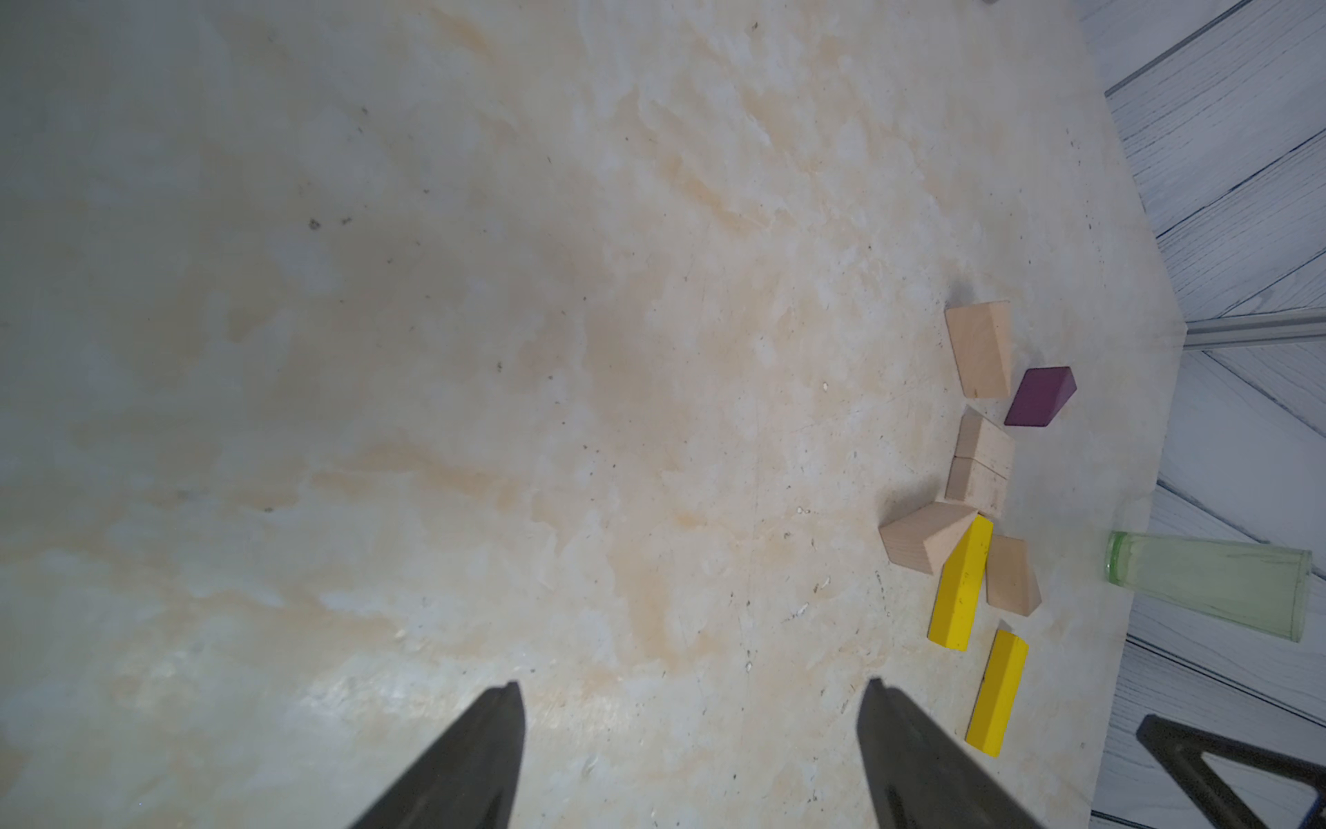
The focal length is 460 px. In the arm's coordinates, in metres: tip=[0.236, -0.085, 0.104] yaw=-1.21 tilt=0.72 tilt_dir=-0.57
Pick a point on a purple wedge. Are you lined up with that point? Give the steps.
Purple wedge: pixel (1040, 398)
Where the gripper would land if it went straight down: (531, 567)
Error right in the image: about 0.393 m
Error up in the image: about 0.059 m
Image right, in the arm's axes = (cos(yaw), sin(yaw)) = (cos(-1.21), sin(-1.21)) = (0.353, -0.936)
Image up, in the arm's axes = (-sin(yaw), cos(yaw)) = (0.936, 0.353)
Move = error right * image right + error up * image up = 0.393 * (0.353, -0.936) + 0.059 * (0.936, 0.353) = (0.194, -0.347) m
New position = tip + move = (0.236, -0.085) + (0.194, -0.347) = (0.430, -0.432) m
Length of the move = sqrt(0.194^2 + (-0.347)^2) = 0.398 m
Lined up (within 0.02 m)? 0.398 >= 0.02, so no
